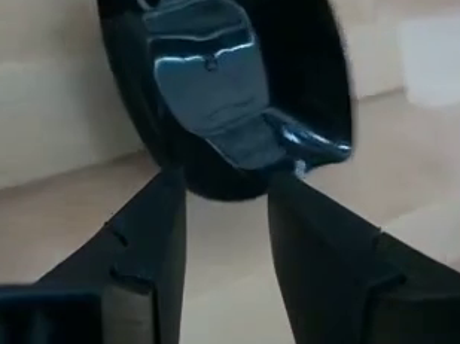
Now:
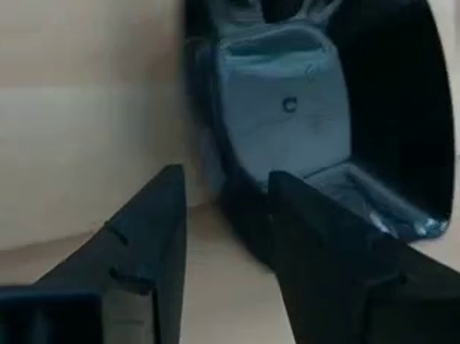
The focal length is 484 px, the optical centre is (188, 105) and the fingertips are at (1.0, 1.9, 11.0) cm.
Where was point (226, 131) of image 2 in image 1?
[158, 90]
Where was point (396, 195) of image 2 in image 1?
[313, 131]
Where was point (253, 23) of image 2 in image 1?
out of view
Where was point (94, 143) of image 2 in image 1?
[54, 104]
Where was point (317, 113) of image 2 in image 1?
[236, 70]
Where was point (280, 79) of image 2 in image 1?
[199, 43]
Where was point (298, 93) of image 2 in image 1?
[217, 54]
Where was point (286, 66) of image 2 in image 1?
[203, 31]
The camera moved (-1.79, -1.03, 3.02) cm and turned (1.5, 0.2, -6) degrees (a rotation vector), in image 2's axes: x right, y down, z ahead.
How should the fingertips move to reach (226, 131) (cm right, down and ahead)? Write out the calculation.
Match in image 1: (158, 90)
Lens distortion: small
Without the rotation = (158, 90) rotated by (-1.5, -0.2, 6) degrees = (157, 100)
Shift in x = 157 - 226 = -69 px
Pixels from centre = 157 - 188 = -31 px
Depth = (focal length × move right - pixels from centre × move ahead) / shift = (484 × (-1.79) - (-31) × 3.02) / (-69) = (-866.36 - (-93.62)) / (-69) = -772.74 / (-69) = 11.2 cm
Right of the camera = (x - centre x) × depth / focal length = (226 - 188) × 11.2 / 484 = 0.9 cm
Down from the camera = (y - centre y) × depth / focal length = (131 - 105) × 11.2 / 484 = 0.6 cm
From the fingertips = (right, down, depth) - fingertips = (0.9, 0.6, 11.2) - (1.0, 1.9, 11.0) = (-0.1, -1.3, 0.2) cm
Would closing now pinch that exact spot? maybe
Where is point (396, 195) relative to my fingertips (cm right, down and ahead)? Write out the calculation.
Match in image 1: (313, 131)
Lens distortion: small
Without the rotation = (313, 131) rotated by (-1.5, -0.2, 6) degrees = (307, 157)
Shift in x = 307 - 396 = -89 px
Pixels from centre = 307 - 188 = 119 px
Depth = (focal length × move right - pixels from centre × move ahead) / shift = (484 × (-1.79) - 119 × 3.02) / (-89) = (-866.36 - 359.38) / (-89) = -1225.74 / (-89) = 13.8 cm
Right of the camera = (x - centre x) × depth / focal length = (396 - 188) × 13.8 / 484 = 5.9 cm
Down from the camera = (y - centre y) × depth / focal length = (195 - 105) × 13.8 / 484 = 2.6 cm
From the fingertips = (right, down, depth) - fingertips = (5.9, 2.6, 13.8) - (1.0, 1.9, 11.0) = (4.9, 0.7, 2.8) cm
Would closing now pinch that exact spot? no
